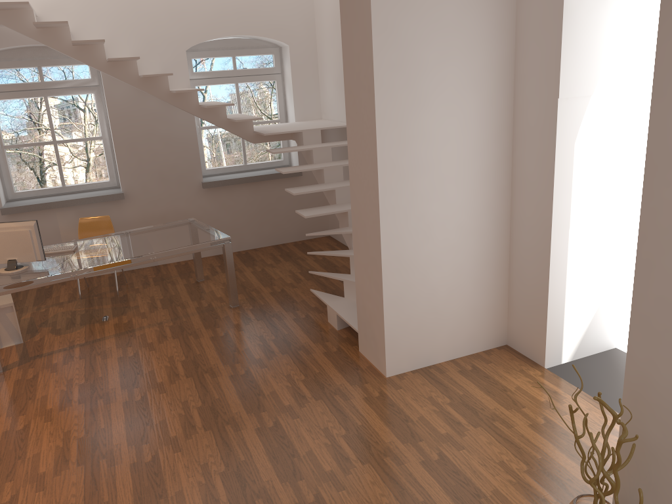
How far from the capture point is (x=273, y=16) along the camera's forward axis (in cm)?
727

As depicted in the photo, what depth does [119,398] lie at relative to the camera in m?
4.39

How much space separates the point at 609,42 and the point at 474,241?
1.62 metres

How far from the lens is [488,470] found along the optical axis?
3.37 m

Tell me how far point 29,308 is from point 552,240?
17.7 ft

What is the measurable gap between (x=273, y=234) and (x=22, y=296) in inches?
124

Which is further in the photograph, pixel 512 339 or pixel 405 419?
pixel 512 339

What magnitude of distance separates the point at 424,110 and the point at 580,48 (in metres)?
1.07

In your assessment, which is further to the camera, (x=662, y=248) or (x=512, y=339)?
(x=512, y=339)

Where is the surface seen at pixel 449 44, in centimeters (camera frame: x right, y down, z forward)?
(76, -140, 393)

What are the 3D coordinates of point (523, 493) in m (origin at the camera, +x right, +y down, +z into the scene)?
(1.02, 1.32, 3.17)

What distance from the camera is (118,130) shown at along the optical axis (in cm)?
692

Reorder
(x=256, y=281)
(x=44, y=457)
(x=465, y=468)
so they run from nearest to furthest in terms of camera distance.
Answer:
(x=465, y=468) < (x=44, y=457) < (x=256, y=281)

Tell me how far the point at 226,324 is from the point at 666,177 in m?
4.33

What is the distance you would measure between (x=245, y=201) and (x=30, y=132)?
3455 mm

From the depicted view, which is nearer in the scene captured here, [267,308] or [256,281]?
[267,308]

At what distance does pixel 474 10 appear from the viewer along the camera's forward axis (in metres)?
3.94

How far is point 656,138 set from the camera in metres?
1.95

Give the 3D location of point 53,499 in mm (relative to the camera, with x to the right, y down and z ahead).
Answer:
(-1635, 1430, 3368)

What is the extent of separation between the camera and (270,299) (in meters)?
6.13

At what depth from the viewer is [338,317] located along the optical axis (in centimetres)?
527

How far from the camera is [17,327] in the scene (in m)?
5.43

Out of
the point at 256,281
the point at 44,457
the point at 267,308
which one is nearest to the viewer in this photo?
the point at 44,457
